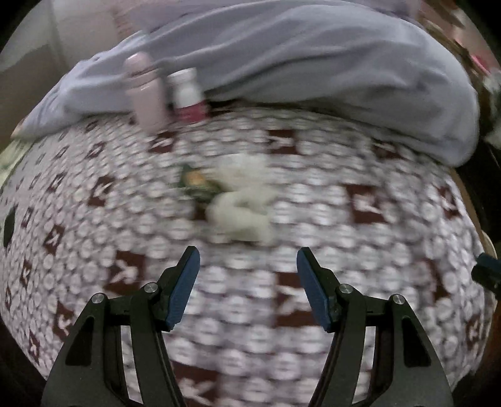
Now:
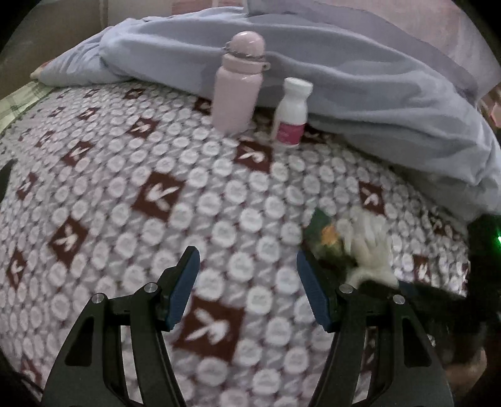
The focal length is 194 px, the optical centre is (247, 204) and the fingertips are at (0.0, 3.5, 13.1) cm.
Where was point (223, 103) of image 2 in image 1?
[141, 112]
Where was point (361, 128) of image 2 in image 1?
[251, 83]
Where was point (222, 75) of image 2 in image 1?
[130, 93]
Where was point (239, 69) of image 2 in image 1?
[140, 83]
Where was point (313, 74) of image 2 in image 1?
[193, 60]
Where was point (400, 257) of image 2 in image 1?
[323, 190]
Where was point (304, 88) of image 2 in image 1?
[183, 75]
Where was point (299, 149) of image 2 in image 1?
[206, 124]
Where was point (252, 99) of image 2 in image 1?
[156, 100]
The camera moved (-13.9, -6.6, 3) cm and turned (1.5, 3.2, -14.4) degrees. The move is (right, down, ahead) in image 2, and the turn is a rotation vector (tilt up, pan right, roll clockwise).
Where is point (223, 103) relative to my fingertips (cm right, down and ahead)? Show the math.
Same point in image 1: (141, 112)
Lens distortion: too large to triangulate
Estimated depth: about 25.8 cm
Right of the camera: about -3.7 cm
Down from the camera: about -15.0 cm
Offset = (right, down, depth) - fingertips = (-3.7, -15.0, 25.8) - (0.0, 3.5, 13.1) = (-3.7, -18.5, 12.7) cm
Would closing now pinch that exact spot? no
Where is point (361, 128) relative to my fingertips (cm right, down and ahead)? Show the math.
Same point in image 1: (251, 83)
Lens distortion: too large to triangulate
Estimated depth: about 24.8 cm
Right of the camera: about 17.7 cm
Down from the camera: about -11.9 cm
Offset = (right, down, depth) - fingertips = (17.7, -11.9, 24.8) - (0.0, 3.5, 13.1) = (17.7, -15.4, 11.7) cm
Would closing now pinch that exact spot? no
